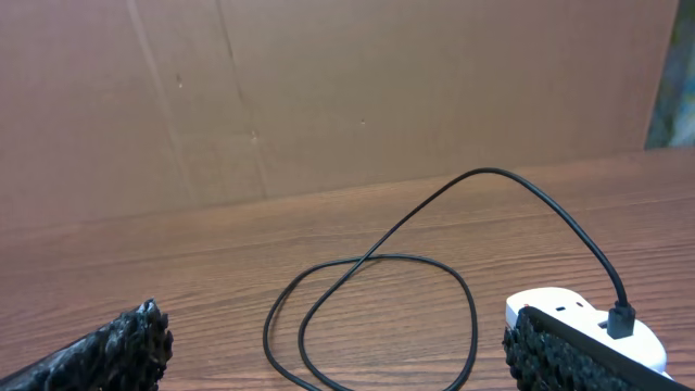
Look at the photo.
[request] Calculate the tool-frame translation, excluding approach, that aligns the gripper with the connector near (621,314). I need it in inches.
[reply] Shift 7 in right and 3 in down.
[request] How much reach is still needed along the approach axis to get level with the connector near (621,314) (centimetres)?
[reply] Close to 9 cm.
